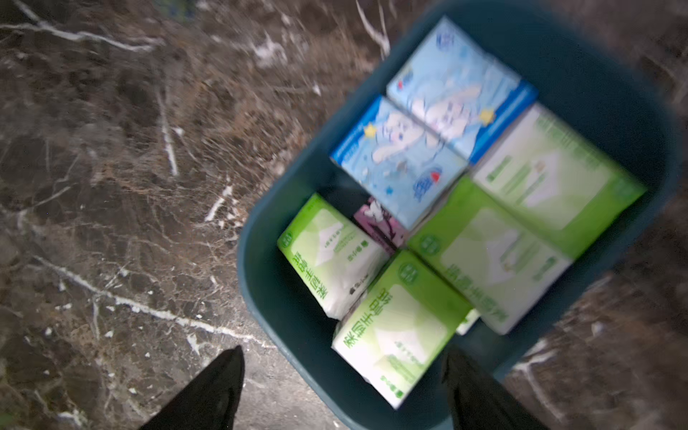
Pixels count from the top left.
Depth to the spot at 496,203, please. Answer in a sentence. -> The camera sees the spot at 496,203 at a depth of 14.0 centimetres.
Camera distance of the spot at 576,145? Answer in a sentence. -> The camera is separated from the spot at 576,145 by 13.7 centimetres.
Which has more distance from the camera: the spot at 619,41 or the spot at 78,357? Answer in a sentence. -> Comparing the spot at 78,357 with the spot at 619,41, the object at greater depth is the spot at 78,357.
Nearer to camera: the spot at 372,90, or the spot at 218,32? Answer in a sentence. -> Of the spot at 372,90 and the spot at 218,32, the shallower in depth is the spot at 372,90.
I'd like to know the distance between the spot at 619,41 and the spot at 372,90. Answer in a sentence. -> The vector from the spot at 619,41 to the spot at 372,90 has a length of 21.7 centimetres.
The spot at 216,77 — depth? Answer in a sentence. -> Looking through the camera, the spot at 216,77 is about 23.7 centimetres away.
